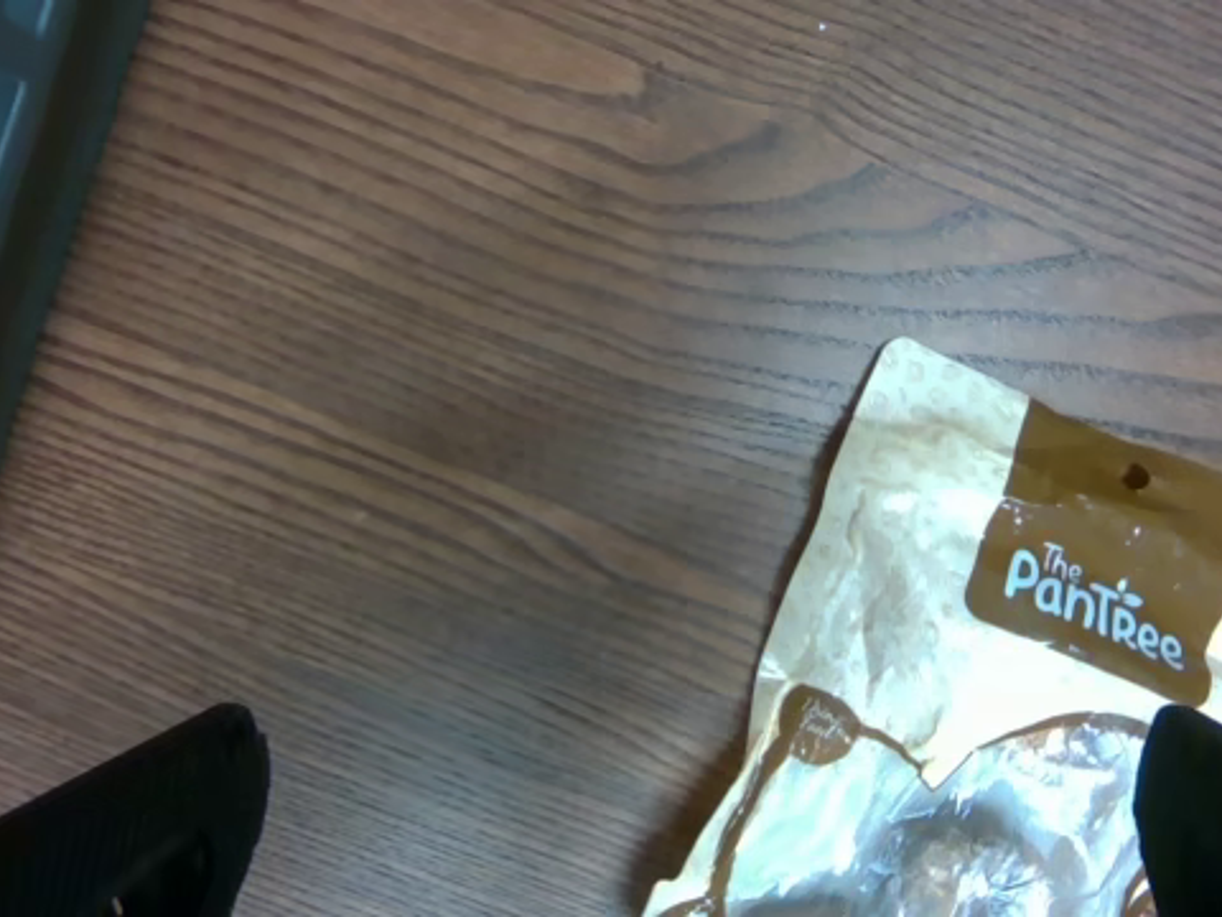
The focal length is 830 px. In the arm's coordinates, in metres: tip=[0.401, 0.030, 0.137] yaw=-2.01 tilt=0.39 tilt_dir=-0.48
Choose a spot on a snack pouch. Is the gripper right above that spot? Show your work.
Snack pouch: at (1052, 584)
Spot straight below the gripper: (678, 547)
Error right in the image: about 0.099 m
Error up in the image: about -0.006 m
Image right, in the arm's axes = (cos(yaw), sin(yaw)) = (cos(-2.01), sin(-2.01)) = (-0.425, -0.905)
Image up, in the arm's axes = (-sin(yaw), cos(yaw)) = (0.905, -0.425)
Move = error right * image right + error up * image up = 0.099 * (-0.425, -0.905) + (-0.006) * (0.905, -0.425) = (-0.048, -0.087) m
Goal = tip + move = (0.401, 0.030) + (-0.048, -0.087) = (0.353, -0.057) m
Length of the move = sqrt((-0.048)^2 + (-0.087)^2) = 0.099 m
Lined up (within 0.02 m)? 0.099 >= 0.02, so no
